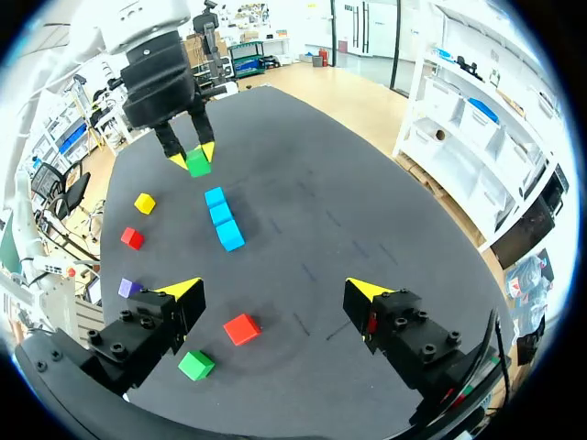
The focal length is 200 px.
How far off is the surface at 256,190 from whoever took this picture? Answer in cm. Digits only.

34.7

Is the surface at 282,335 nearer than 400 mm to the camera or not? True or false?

true

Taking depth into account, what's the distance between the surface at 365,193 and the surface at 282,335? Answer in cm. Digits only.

26.7

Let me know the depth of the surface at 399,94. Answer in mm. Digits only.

2362

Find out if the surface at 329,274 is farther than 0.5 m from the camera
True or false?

false

